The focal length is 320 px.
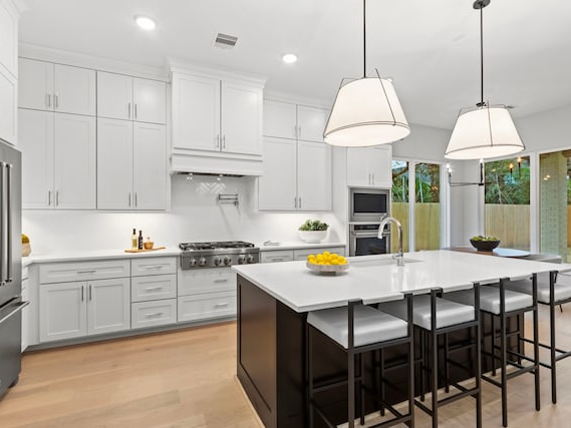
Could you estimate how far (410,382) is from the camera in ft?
5.46

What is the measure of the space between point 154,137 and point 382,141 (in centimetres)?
256

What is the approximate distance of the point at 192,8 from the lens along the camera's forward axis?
254cm

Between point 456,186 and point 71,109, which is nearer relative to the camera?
point 71,109

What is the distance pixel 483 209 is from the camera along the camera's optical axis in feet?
20.0

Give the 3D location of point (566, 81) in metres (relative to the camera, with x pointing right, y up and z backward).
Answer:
(3.44, 1.62, -3.99)

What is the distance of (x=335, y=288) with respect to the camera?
1783 mm

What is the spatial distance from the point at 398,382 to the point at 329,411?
57cm

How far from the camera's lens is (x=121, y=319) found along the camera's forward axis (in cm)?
326

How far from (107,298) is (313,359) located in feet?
7.70

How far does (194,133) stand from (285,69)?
1.25 m

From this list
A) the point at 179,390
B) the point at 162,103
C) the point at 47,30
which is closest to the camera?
the point at 179,390

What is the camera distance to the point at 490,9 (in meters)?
2.54

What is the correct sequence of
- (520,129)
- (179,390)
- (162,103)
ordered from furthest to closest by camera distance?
1. (520,129)
2. (162,103)
3. (179,390)

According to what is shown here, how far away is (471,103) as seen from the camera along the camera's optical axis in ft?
15.5

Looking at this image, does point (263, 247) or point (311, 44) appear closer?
point (311, 44)

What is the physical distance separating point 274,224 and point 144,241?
1.71 metres

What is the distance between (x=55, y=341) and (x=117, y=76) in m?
2.73

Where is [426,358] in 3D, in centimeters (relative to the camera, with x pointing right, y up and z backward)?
(98, -100, -225)

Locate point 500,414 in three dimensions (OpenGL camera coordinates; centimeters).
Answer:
(136, -127, -206)

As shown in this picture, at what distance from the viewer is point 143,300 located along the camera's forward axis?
334cm

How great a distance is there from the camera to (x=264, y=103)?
4197 mm

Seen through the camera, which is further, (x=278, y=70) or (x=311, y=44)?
(x=278, y=70)
